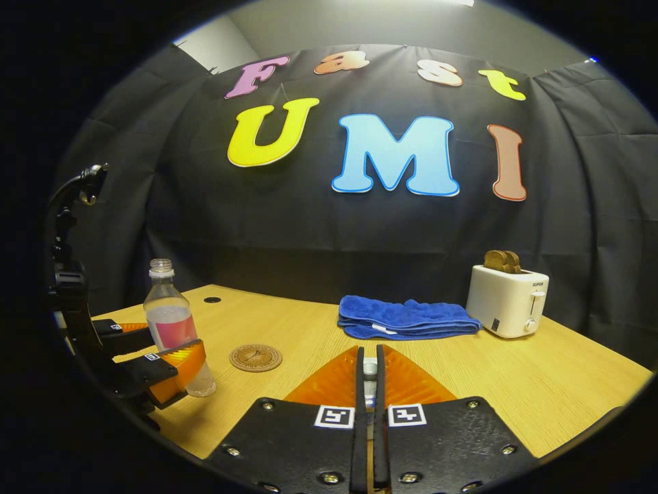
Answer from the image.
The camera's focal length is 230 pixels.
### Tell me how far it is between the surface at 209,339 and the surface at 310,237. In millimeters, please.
431 mm

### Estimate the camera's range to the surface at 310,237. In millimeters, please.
663 mm

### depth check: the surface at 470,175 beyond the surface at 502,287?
yes

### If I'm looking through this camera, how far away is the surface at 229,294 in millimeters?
705 mm

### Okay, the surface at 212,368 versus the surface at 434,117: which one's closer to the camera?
the surface at 212,368

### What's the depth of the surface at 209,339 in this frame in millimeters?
368 mm

